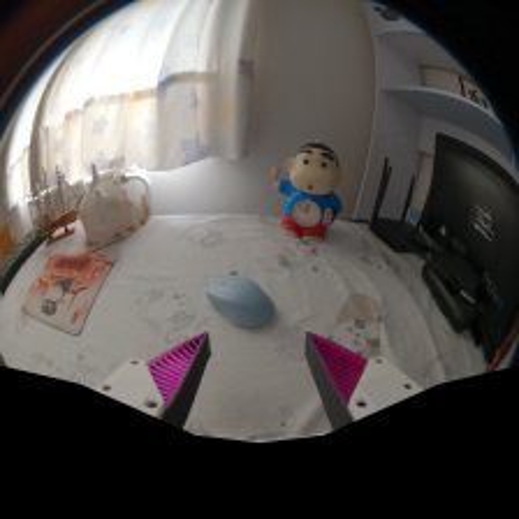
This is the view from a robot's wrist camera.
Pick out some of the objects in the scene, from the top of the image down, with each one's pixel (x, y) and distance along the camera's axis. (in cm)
cartoon boy figurine clock: [311, 205]; 40.9 cm
light blue computer mouse: [242, 302]; 25.5 cm

